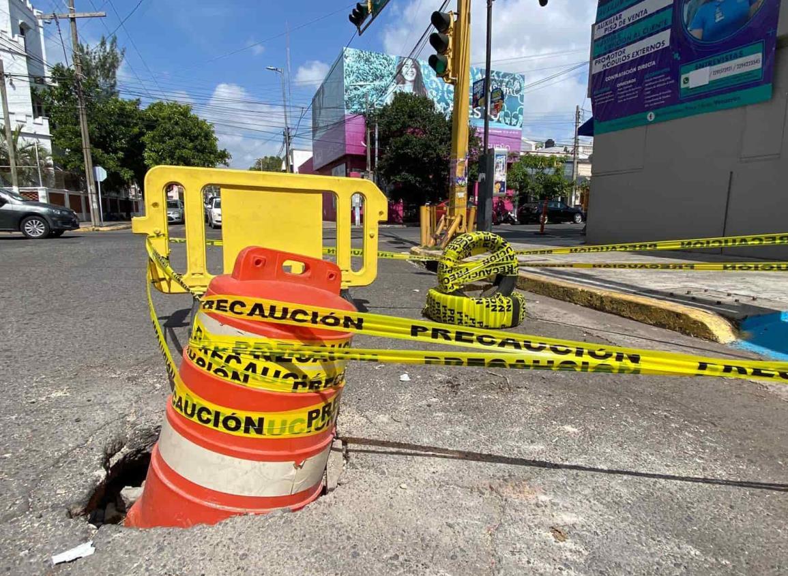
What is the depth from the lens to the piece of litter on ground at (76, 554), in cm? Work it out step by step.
Edges: (51, 561), (95, 547)
Real size across the line of sight: about 16.8 cm
Size in the image = sqrt((95 - 51)^2 + (561 - 547)^2) = 46 px
Focal length: about 460 px
Depth = focal length * real size / size in the image = 460 * 16.8 / 46 = 168.0 cm
